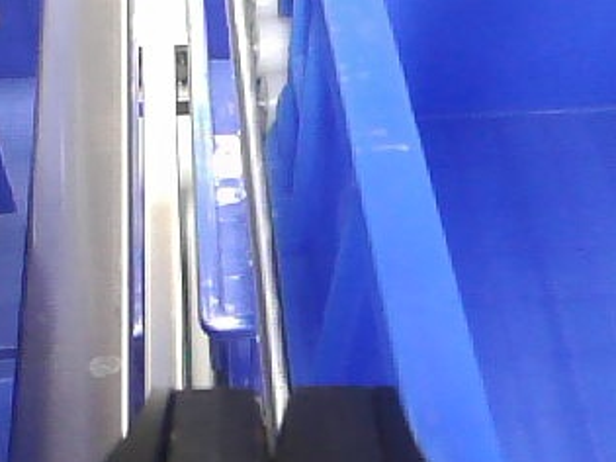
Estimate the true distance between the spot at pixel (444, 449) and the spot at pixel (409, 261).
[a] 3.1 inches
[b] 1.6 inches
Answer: b
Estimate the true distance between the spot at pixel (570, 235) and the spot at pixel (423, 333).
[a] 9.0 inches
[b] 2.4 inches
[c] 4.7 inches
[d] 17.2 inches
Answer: a
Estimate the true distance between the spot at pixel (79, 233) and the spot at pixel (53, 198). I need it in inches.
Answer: 0.8 inches.
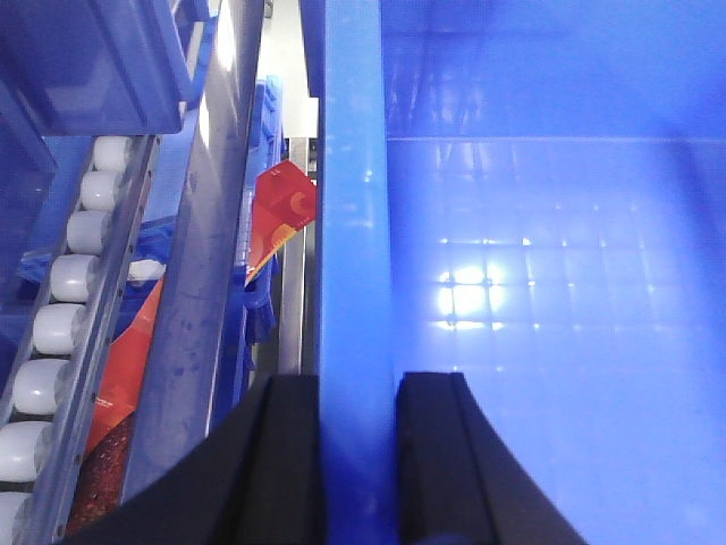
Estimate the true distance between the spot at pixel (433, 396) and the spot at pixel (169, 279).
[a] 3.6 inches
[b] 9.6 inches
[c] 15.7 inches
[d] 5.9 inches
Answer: b
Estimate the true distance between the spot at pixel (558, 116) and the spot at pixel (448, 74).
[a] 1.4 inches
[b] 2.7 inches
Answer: b
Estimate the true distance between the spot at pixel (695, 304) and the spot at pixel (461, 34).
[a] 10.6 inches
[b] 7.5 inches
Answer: b
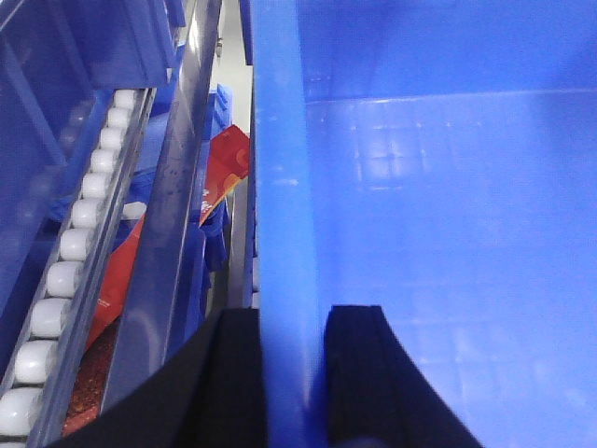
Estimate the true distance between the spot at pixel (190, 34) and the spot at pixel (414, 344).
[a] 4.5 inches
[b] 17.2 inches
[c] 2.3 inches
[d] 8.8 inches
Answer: b
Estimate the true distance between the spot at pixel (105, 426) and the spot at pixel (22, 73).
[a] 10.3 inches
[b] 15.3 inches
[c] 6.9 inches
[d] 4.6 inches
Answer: b
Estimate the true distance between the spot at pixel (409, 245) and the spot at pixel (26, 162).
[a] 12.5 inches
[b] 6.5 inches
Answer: a
